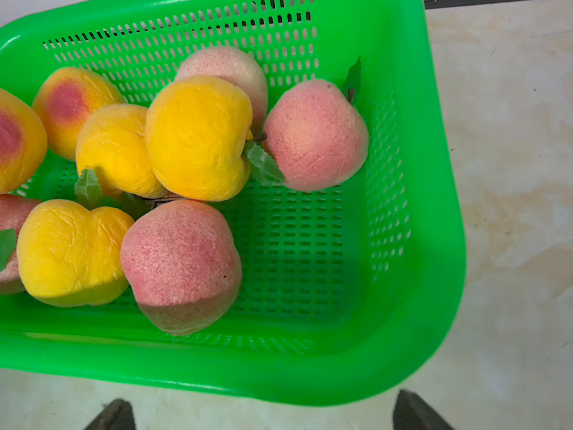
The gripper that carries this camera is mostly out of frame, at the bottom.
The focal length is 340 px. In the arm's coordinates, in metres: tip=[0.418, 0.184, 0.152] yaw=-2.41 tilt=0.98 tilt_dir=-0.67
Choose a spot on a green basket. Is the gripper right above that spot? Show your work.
Green basket: at (339, 316)
Spot straight below the gripper: (315, 421)
Error right in the picture ≈ 0.021 m
Error up in the picture ≈ 0.059 m
Picture right, in the arm's axes = (cos(yaw), sin(yaw)) = (cos(-2.41), sin(-2.41)) = (-0.744, -0.668)
Picture up, in the arm's axes = (-sin(yaw), cos(yaw)) = (0.668, -0.744)
Move = error right * picture right + error up * picture up = 0.021 * (-0.744, -0.668) + 0.059 * (0.668, -0.744) = (0.024, -0.058) m
Target = tip + move = (0.418, 0.184) + (0.024, -0.058) = (0.442, 0.126) m
Distance to move = sqrt(0.024^2 + (-0.058)^2) = 0.063 m
Lined up (within 0.02 m)? 0.063 >= 0.02, so no
